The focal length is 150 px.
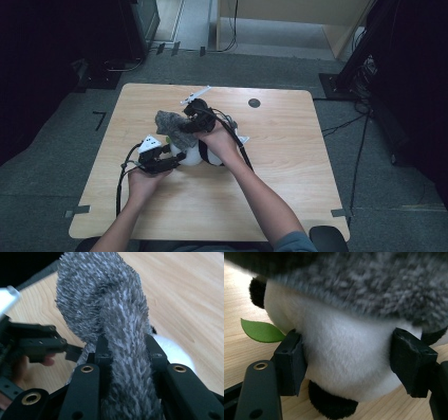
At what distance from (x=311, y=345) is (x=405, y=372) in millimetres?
47

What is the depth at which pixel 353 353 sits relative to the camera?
7.6cm

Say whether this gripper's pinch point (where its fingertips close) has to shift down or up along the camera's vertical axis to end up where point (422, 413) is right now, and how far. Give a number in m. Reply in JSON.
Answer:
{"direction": "down", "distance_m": 0.071}

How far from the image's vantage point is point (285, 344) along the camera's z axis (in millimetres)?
71

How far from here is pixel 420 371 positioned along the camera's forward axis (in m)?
0.062

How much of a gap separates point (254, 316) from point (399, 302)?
0.164 m

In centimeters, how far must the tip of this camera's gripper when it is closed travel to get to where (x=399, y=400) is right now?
9.5

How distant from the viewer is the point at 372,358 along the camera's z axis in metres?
0.079

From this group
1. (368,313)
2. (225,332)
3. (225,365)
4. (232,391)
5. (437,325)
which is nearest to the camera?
(232,391)

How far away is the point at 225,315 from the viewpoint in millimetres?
172

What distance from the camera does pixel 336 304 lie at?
72 mm

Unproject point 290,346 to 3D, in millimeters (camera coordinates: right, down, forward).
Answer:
(-21, 5, 69)

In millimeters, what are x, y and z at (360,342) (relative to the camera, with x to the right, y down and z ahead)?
(12, 3, 75)

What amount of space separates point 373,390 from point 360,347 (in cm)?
2.9

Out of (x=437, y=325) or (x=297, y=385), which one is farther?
(x=437, y=325)

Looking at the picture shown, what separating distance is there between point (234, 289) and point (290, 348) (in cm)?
19.6

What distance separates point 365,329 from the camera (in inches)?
3.08

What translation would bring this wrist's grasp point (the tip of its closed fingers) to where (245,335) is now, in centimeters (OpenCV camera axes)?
(-10.4, -0.8, 4.7)

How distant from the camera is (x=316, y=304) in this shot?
0.073 m

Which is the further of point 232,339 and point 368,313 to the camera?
point 232,339

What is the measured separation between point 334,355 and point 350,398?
0.101 feet

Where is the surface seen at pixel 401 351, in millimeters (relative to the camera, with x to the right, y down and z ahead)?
(31, 7, 72)

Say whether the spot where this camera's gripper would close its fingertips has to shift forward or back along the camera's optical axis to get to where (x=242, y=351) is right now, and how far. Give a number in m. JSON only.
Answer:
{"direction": "forward", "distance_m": 0.034}

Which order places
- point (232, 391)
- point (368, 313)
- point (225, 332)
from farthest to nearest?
1. point (225, 332)
2. point (368, 313)
3. point (232, 391)

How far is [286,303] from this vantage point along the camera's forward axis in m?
0.084

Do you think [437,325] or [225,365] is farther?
[225,365]
